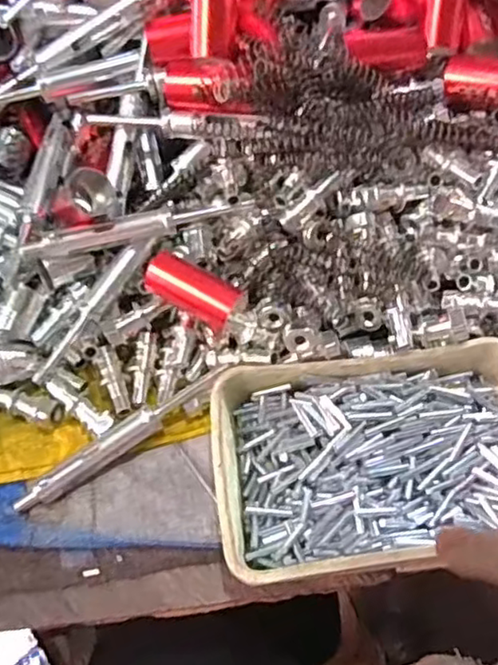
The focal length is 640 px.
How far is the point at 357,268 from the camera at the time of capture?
1.380 ft

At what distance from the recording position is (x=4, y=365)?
1.452 ft

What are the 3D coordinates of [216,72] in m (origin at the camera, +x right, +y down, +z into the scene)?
(-0.018, -0.167, 0.440)

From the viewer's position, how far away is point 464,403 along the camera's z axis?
1.315 ft

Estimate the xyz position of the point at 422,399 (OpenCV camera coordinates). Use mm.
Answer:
(115, 46, 401)

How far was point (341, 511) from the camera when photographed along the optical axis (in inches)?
14.31

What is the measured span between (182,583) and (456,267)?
0.903 feet

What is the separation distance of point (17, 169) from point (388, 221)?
0.951 feet

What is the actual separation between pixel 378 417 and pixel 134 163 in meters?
0.265

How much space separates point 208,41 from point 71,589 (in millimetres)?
359

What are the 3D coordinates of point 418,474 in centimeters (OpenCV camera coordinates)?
(10.9, 9.2, 38.7)

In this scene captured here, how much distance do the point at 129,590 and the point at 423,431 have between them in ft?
0.680

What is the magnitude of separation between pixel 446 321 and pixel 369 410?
78 millimetres

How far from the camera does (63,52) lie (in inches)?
19.60

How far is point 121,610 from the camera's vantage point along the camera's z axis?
377 millimetres

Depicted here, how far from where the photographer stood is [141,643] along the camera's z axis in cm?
45.9

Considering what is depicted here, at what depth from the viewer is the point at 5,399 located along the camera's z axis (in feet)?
1.440

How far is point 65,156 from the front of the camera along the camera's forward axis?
51.7 centimetres
